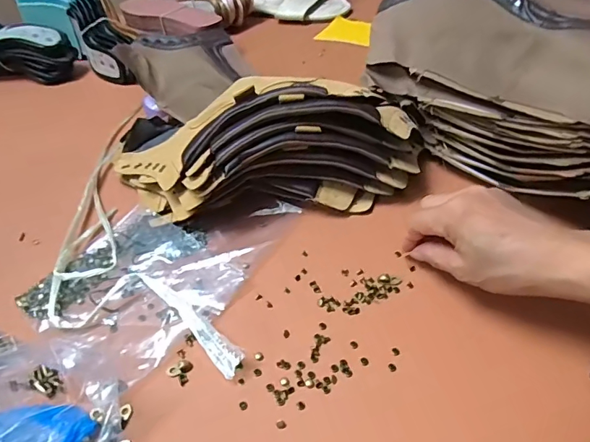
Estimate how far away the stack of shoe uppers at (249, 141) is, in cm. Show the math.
Edges: (114, 165), (421, 147)
True size: about 30.9 cm
Apparent size = sqrt((421 - 114)^2 + (165 - 147)^2) = 308 px
Focal length: about 450 px
Distance from the camera = focal length * true size / apparent size = 450 * 30.9 / 308 = 45.1 cm
